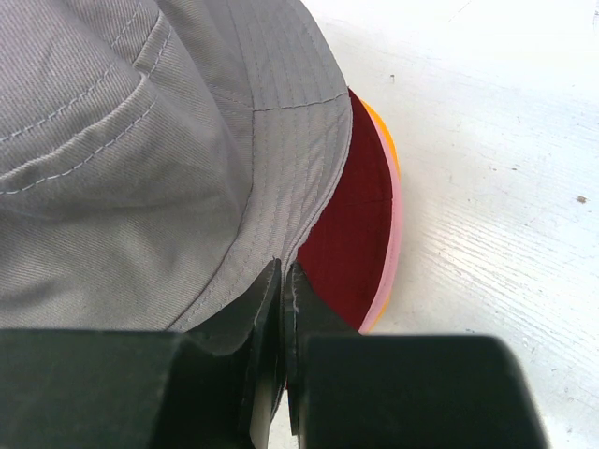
estimated depth of the spot at pixel (194, 265) = 20 cm.
the spot at pixel (255, 43) distance from viewpoint = 22 cm.
d(the spot at pixel (194, 265), the spot at pixel (255, 43)) = 13 cm.
Euclidean distance the spot at pixel (241, 204) to the spot at pixel (301, 174) = 4 cm.
the spot at pixel (241, 204) camera distance = 22 cm.
estimated depth of the spot at pixel (418, 370) = 3 cm.
d(the spot at pixel (419, 94), the spot at pixel (426, 351)) = 38 cm.
depth at the spot at pixel (301, 174) = 20 cm.
